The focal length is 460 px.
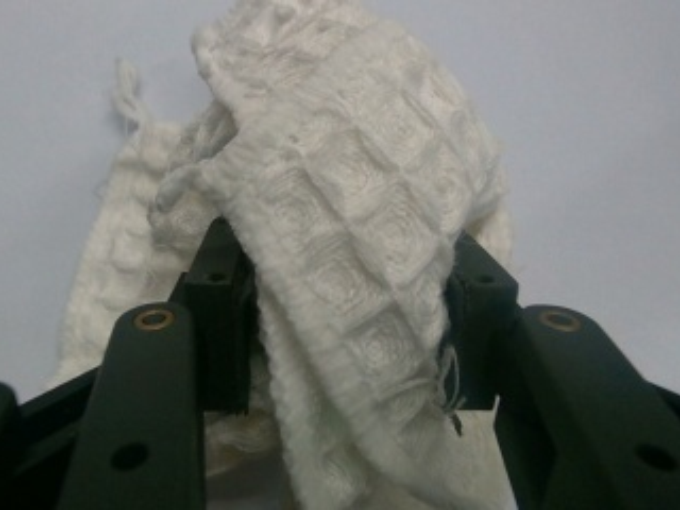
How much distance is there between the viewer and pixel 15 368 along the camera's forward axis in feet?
0.374

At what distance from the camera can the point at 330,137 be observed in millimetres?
84

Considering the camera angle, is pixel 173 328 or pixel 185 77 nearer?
pixel 173 328

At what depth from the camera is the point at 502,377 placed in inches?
3.05

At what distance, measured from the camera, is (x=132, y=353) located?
0.211ft

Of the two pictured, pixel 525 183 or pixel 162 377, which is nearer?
pixel 162 377

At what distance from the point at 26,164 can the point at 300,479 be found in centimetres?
13.0

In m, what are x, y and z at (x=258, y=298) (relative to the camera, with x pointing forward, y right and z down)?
(0.081, -0.015, 0.008)

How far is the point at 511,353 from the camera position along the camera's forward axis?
0.249ft

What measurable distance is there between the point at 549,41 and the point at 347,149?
15.6cm

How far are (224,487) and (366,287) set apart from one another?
0.058 metres

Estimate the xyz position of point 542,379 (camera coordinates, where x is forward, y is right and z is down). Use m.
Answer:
(0.066, 0.028, 0.017)

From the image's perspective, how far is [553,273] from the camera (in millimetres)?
150

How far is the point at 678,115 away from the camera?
188 mm

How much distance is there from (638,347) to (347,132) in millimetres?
116

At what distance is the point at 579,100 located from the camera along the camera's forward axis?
0.184m

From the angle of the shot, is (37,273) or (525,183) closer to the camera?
(37,273)

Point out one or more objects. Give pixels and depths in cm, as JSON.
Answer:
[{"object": "cloth", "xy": [351, 213], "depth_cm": 8.0}]
